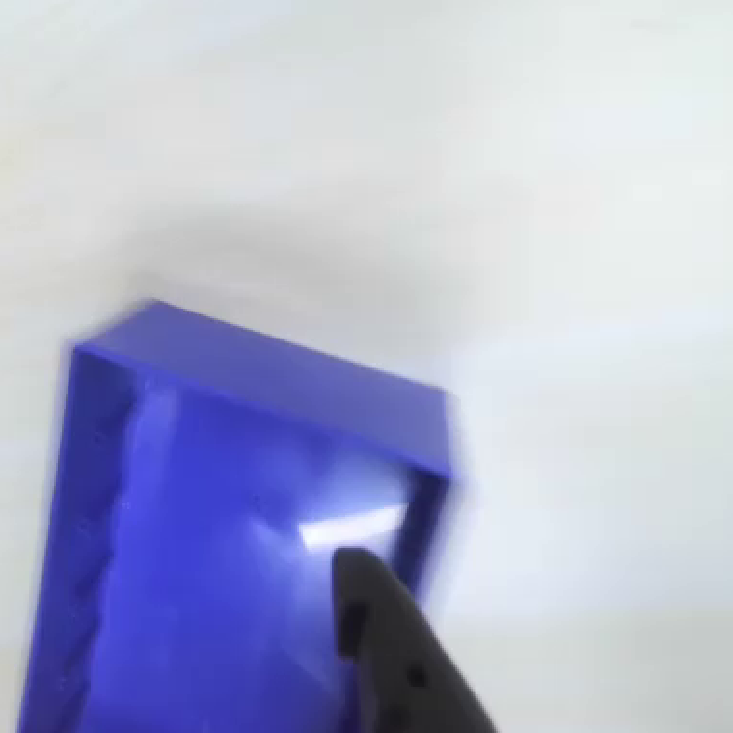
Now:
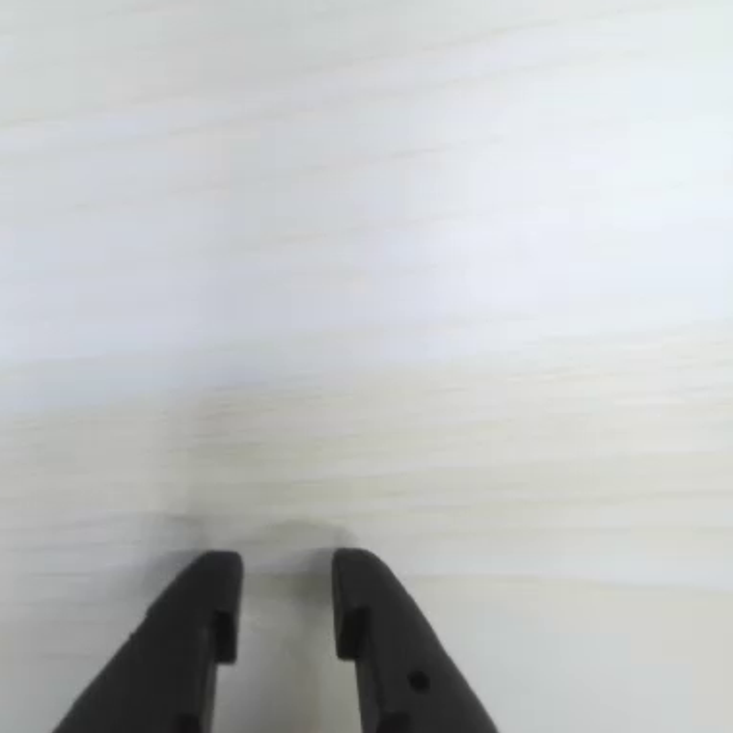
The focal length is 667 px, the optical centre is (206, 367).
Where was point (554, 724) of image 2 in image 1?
out of view
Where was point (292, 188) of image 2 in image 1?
out of view
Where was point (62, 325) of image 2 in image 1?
[591, 620]
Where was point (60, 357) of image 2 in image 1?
[592, 639]
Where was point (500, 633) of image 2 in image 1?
out of view
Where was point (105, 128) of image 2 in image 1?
[609, 503]
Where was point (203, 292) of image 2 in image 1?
[688, 600]
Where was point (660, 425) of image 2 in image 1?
out of view
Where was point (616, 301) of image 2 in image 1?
out of view
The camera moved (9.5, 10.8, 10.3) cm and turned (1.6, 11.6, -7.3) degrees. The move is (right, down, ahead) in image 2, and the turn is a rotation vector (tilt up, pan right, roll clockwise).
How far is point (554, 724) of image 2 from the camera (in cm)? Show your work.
In image 1: out of view, so can't triangulate
Depth: about 12.1 cm
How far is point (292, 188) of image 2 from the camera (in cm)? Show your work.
In image 1: out of view, so can't triangulate
Depth: about 12.4 cm
